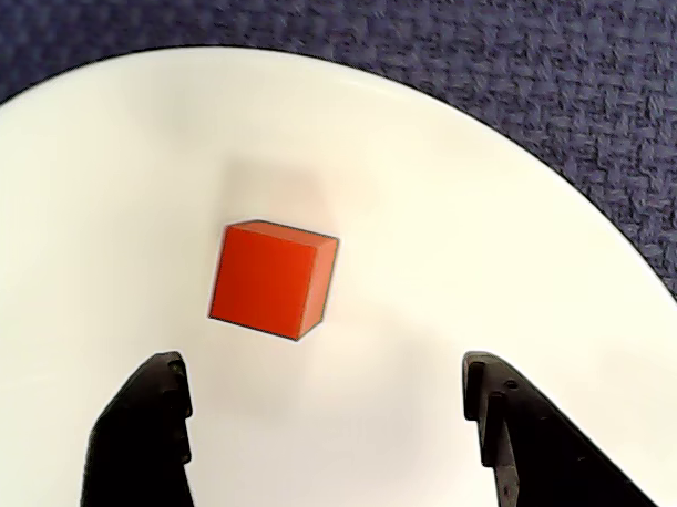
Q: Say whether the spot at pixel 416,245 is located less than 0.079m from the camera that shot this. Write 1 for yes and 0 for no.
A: 0
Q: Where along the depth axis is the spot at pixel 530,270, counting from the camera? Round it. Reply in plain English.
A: Roughly 0.13m.
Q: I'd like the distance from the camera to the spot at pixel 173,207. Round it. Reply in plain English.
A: I'd say 0.14m.
